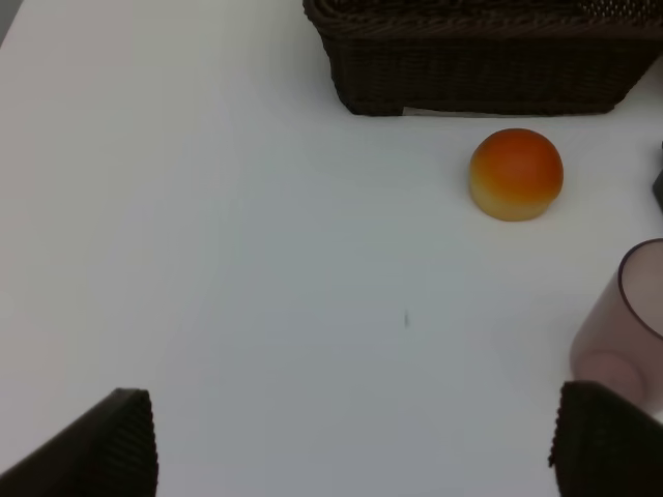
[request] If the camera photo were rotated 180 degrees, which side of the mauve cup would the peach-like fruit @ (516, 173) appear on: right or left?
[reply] Right.
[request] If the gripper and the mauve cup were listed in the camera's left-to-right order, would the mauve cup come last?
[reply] Yes.
